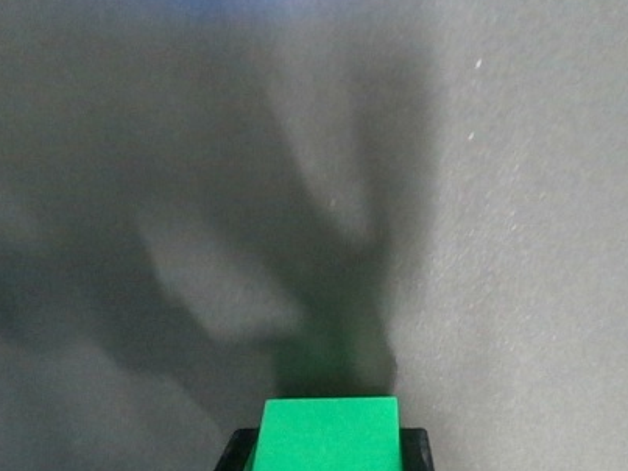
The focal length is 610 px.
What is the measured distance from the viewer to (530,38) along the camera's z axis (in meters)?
0.12

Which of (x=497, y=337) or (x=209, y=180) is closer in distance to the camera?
(x=209, y=180)

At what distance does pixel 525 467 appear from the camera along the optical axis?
18.1cm

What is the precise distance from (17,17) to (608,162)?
0.413 feet

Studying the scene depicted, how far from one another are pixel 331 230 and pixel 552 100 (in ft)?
0.19

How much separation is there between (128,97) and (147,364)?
6.9 centimetres

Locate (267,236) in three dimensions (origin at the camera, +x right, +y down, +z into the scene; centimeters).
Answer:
(-1.1, 0.0, 14.2)

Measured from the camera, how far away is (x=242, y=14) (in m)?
0.12

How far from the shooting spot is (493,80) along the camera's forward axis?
12.6 cm

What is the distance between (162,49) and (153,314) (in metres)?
0.06

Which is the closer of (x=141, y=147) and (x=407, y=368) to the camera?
(x=141, y=147)

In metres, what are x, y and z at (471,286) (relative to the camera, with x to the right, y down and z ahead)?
(0.040, 0.013, 0.149)

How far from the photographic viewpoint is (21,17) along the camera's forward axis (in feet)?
0.39

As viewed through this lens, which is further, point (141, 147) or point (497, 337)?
point (497, 337)

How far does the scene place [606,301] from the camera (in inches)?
6.00

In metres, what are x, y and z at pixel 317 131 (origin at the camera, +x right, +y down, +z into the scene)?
(0.001, -0.022, 0.130)

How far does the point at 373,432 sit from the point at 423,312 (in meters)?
0.03

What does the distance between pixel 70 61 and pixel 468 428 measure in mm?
138

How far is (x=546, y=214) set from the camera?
5.53 inches

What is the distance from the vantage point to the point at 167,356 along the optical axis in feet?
0.52

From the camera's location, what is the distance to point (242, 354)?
0.16 meters
